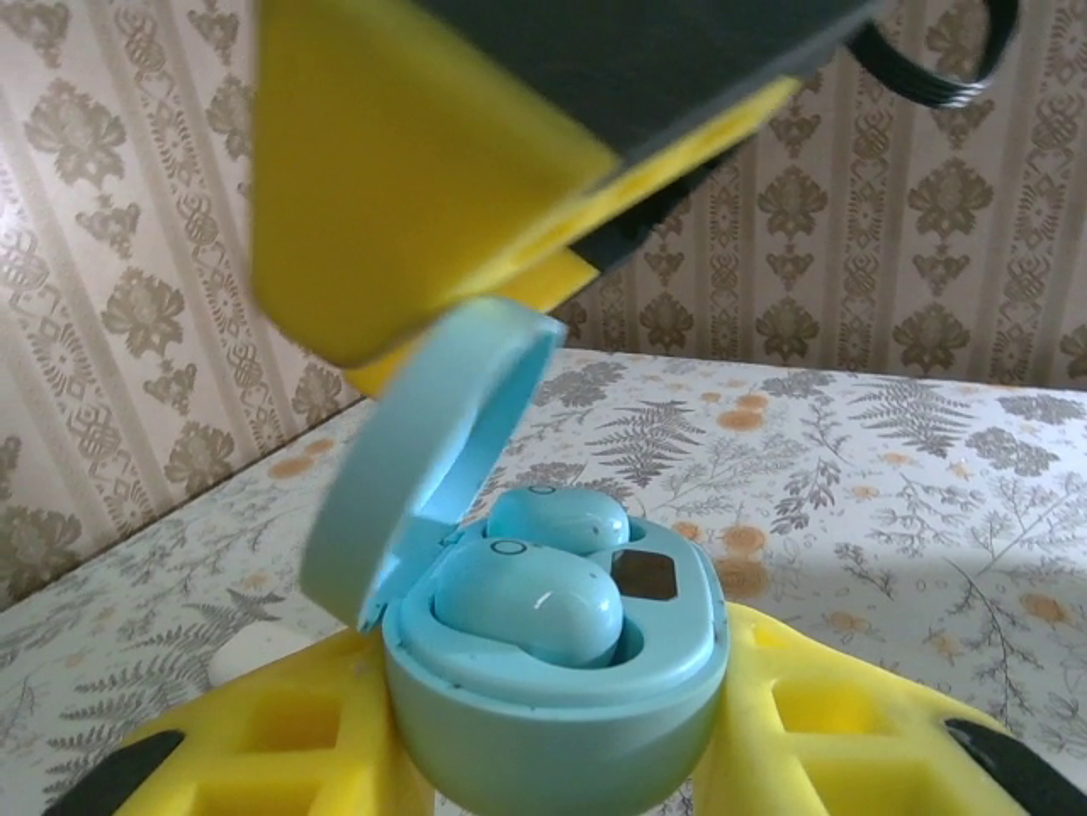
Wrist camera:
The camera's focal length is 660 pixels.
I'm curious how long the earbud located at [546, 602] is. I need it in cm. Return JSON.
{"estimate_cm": 2.1}
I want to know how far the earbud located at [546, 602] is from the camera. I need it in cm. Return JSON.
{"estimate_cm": 6.7}
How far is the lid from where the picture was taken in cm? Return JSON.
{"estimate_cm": 5.6}
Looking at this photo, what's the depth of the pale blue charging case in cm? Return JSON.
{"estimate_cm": 5.9}
